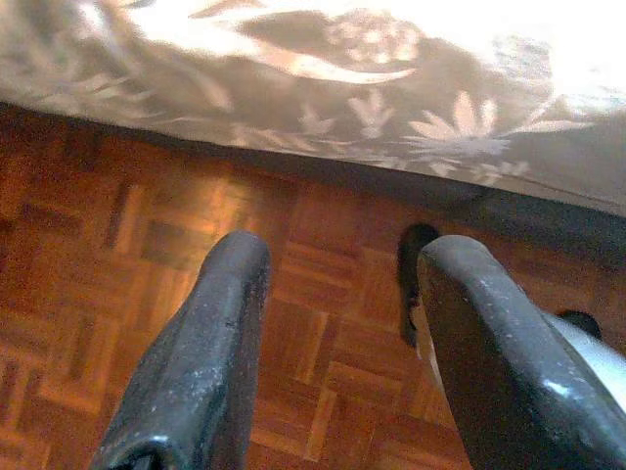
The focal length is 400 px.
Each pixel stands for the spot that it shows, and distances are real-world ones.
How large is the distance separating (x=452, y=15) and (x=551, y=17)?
2.10 inches

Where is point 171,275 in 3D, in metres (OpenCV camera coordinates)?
(-0.249, 0.072, 0.716)

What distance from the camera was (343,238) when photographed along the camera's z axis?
69.2 cm

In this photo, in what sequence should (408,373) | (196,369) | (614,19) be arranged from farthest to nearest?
(408,373) > (614,19) > (196,369)

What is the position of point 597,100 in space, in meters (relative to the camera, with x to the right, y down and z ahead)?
(0.169, -0.079, 0.231)

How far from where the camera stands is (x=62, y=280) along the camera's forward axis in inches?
29.29

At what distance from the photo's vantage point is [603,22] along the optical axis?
0.716ft

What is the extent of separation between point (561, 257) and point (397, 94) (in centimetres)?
56.7

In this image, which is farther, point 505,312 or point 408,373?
point 408,373

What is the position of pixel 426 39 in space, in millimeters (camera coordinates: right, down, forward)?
(70, -117, 237)

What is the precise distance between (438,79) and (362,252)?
463 mm

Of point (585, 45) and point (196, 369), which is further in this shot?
point (585, 45)

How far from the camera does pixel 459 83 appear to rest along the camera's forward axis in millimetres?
242

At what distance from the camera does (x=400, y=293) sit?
0.69 m

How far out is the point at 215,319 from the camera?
2.57 inches

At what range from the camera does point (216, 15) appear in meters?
0.25

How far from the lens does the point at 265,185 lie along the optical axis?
2.309 feet

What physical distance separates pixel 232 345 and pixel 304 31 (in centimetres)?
22.6

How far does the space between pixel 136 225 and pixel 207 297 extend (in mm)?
719

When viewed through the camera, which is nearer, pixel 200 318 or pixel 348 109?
pixel 200 318

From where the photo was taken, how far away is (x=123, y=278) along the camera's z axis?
726mm

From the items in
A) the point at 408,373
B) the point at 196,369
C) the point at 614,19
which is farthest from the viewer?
the point at 408,373

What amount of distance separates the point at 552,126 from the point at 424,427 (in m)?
0.59
